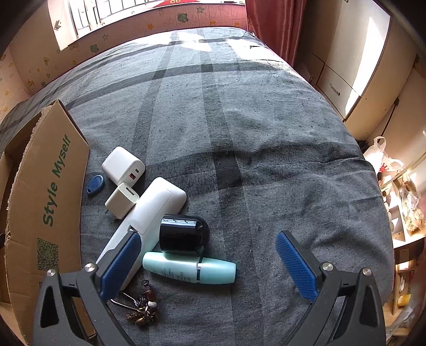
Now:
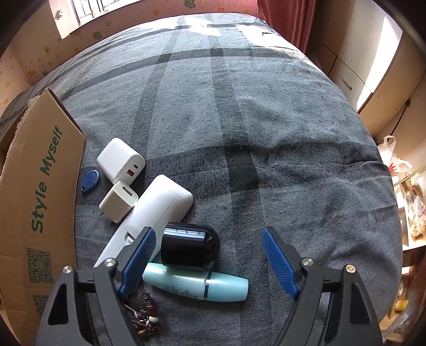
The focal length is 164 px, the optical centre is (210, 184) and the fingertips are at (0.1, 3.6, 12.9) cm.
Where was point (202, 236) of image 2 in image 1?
[194, 224]
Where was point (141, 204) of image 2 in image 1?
[142, 202]
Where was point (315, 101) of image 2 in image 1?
[295, 109]
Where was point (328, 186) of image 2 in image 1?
[306, 181]
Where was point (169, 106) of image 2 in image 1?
[165, 119]
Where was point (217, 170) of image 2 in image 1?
[206, 172]
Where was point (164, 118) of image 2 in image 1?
[160, 129]
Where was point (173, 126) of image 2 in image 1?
[168, 137]
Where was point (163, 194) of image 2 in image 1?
[160, 193]
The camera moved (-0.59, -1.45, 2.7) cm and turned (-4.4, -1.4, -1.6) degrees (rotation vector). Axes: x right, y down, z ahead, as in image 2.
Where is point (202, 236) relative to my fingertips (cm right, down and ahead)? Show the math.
Same point in image 1: (194, 224)
Lens distortion: small
Corrected for the turn = (194, 224) rotated by (4.4, 1.4, 1.6) degrees = (197, 210)
Parallax in y = 210 − 236 = -26 px
Pixels from centre = 210 − 184 = 26 px
Depth = (focal length × move down − pixels from centre × move ahead) ÷ parallax = (164 × (-1.45) − 26 × 2.7) ÷ (-26) = (-237.8 − 70.2) ÷ (-26) = -308 ÷ (-26) = 11.8 cm
Right of the camera ≈ -0.6 cm
Down from the camera ≈ 3.9 cm
Offset = (right, down, depth) − fingertips = (-0.6, 3.9, 11.8) − (0.1, 3.6, 12.9) = (-0.7, 0.3, -1.1) cm
Would closing now pinch that exact spot? yes
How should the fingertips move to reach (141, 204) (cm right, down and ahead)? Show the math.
Same point in image 1: (142, 202)
Lens distortion: small
Corrected for the turn = (142, 202) rotated by (4.4, 1.4, 1.6) degrees = (147, 187)
Parallax in y = 187 − 204 = -17 px
Pixels from centre = 187 − 184 = 3 px
Depth = (focal length × move down − pixels from centre × move ahead) ÷ parallax = (164 × (-1.45) − 3 × 2.7) ÷ (-17) = (-237.8 − 8.1) ÷ (-17) = -245.9 ÷ (-17) = 14.5 cm
Right of the camera ≈ -6.5 cm
Down from the camera ≈ 1.9 cm
Offset = (right, down, depth) − fingertips = (-6.5, 1.9, 14.5) − (0.1, 3.6, 12.9) = (-6.6, -1.7, 1.6) cm
Would closing now pinch that exact spot? no
